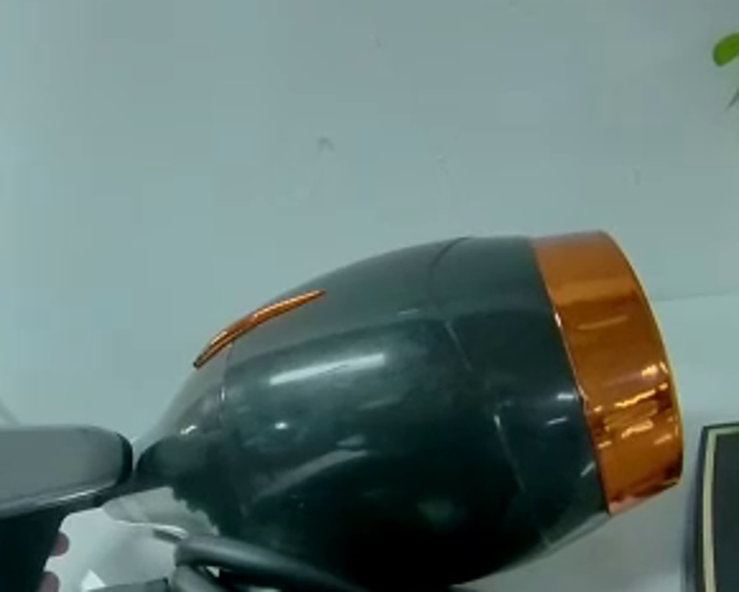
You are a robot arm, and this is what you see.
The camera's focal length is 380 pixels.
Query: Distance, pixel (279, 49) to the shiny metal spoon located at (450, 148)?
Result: The camera can't see the shiny metal spoon from here.
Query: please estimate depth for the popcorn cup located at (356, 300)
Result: I can't find the popcorn cup in this picture.
